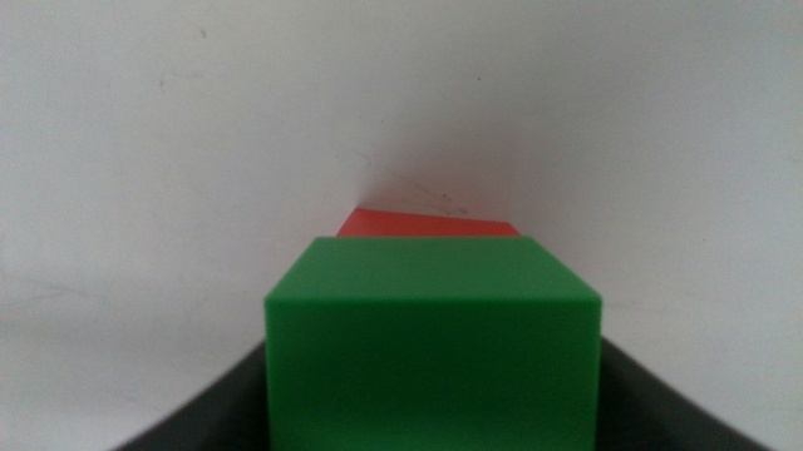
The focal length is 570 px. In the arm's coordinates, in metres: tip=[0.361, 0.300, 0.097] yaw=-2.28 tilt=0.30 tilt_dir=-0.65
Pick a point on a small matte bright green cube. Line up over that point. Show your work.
Small matte bright green cube: at (433, 331)
Spot straight below the gripper: (428, 380)
Error right in the picture ≈ 0.001 m
Error up in the picture ≈ 0.018 m
Picture right, in the arm's axes = (cos(yaw), sin(yaw)) = (cos(-2.28), sin(-2.28)) = (-0.651, -0.759)
Picture up, in the arm's axes = (-sin(yaw), cos(yaw)) = (0.759, -0.651)
Move = error right · picture right + error up · picture up = 0.001 · (-0.651, -0.759) + 0.018 · (0.759, -0.651) = (0.013, -0.012) m
Goal = tip + move = (0.361, 0.300) + (0.013, -0.012) = (0.374, 0.288) m
Length of the move = √(0.013² + (-0.012)²) = 0.018 m
Lined up before the move (within 0.02 m)? 0.018 < 0.02, so yes
